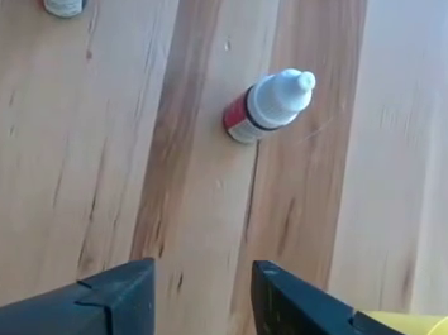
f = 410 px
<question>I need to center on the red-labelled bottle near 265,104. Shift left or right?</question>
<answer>right</answer>
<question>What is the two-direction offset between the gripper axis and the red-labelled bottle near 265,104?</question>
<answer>right: 2.2 cm, then up: 3.9 cm</answer>
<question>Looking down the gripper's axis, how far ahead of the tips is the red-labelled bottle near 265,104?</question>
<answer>4.8 cm</answer>
